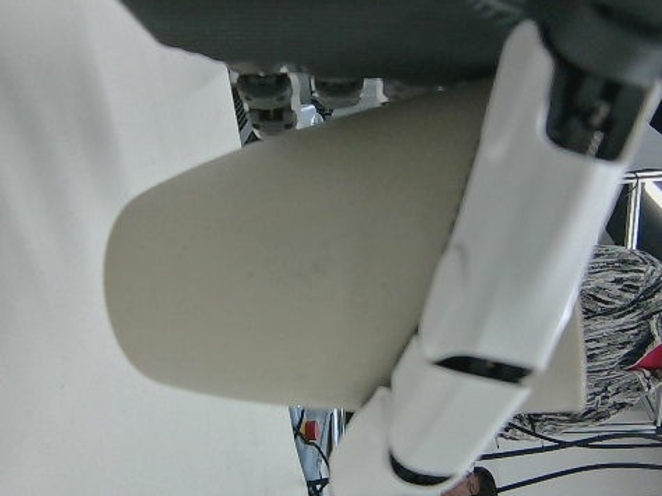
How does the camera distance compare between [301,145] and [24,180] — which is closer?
[301,145]

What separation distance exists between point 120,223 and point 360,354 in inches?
2.42

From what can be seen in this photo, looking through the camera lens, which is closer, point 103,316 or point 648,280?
point 103,316

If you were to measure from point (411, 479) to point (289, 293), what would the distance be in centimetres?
3.9

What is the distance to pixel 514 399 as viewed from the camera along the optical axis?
0.305 ft

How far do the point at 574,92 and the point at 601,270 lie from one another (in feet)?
4.742

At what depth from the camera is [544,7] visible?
7.3 cm

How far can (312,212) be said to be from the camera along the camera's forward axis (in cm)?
11.7

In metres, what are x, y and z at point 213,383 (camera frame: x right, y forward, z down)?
(-0.025, 0.136, 0.028)

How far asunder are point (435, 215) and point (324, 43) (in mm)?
33

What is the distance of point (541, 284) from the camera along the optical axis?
0.274ft

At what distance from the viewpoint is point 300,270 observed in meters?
0.117

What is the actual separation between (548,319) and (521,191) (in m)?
0.019

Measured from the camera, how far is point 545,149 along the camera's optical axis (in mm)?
76

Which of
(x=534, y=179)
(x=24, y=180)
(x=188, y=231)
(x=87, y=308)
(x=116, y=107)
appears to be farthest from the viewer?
(x=116, y=107)

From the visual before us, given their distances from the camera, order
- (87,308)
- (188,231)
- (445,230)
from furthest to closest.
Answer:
1. (87,308)
2. (188,231)
3. (445,230)

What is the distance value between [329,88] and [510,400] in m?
0.100

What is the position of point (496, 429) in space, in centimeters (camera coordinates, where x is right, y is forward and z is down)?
(2.5, 9.8, 2.8)

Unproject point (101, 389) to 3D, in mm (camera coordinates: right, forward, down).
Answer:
(-105, 295, 64)

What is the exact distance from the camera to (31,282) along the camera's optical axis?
0.249 metres

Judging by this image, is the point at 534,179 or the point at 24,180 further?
the point at 24,180

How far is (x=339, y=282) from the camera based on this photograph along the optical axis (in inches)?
4.51

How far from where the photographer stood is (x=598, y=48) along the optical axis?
7.0cm
